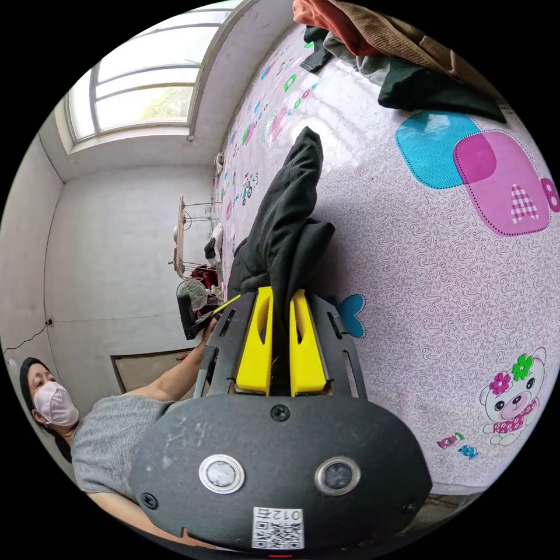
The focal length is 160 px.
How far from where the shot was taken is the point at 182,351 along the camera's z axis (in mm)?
2886

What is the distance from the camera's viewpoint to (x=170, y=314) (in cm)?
281.8

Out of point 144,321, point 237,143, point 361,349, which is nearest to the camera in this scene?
point 361,349

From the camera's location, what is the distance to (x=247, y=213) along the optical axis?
119.5 cm

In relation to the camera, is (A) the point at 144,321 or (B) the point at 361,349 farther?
(A) the point at 144,321

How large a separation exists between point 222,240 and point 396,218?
2197 mm

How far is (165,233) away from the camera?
9.301ft

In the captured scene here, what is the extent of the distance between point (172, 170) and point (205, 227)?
1788 mm

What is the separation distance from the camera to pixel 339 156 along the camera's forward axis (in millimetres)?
411

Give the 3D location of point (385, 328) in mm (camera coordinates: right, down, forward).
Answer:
(255, 101, 346)

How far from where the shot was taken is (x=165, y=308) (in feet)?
9.128

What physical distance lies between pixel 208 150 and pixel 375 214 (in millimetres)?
4163

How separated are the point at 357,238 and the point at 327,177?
251mm

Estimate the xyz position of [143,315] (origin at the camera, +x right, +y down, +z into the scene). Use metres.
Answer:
(-2.705, 0.556, 2.513)

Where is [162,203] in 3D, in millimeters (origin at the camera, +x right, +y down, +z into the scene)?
(-2590, -1800, 2753)

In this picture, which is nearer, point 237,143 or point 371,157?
point 371,157

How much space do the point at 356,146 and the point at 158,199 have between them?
13.217 feet

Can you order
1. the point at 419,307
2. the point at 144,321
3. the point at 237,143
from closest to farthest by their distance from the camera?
1. the point at 419,307
2. the point at 237,143
3. the point at 144,321

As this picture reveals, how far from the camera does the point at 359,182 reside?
14.60 inches

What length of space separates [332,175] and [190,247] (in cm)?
338.1

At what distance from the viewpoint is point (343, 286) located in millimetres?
459

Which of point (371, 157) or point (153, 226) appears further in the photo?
point (153, 226)

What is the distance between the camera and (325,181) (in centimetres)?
48.1
